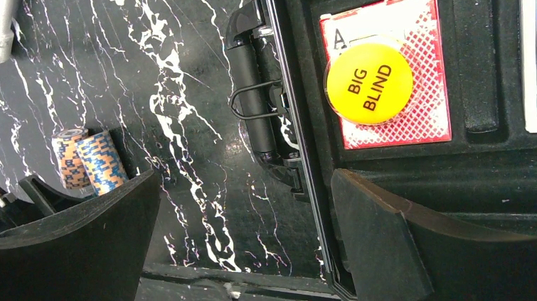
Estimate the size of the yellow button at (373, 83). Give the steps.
Real span ≈ 4.9 cm
Edge pixels: (326, 83), (412, 83)
Apparent span = 412 − 326 = 86 px
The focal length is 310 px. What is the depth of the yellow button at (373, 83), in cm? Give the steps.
Distance from the camera = focal length × real span ÷ apparent span = 310 × 4.9 ÷ 86 = 17.7 cm
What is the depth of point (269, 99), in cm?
25.2
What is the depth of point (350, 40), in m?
0.192
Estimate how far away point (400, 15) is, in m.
0.177
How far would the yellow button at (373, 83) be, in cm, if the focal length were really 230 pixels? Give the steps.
Distance from the camera = focal length × real span ÷ apparent span = 230 × 4.9 ÷ 86 = 13.1 cm
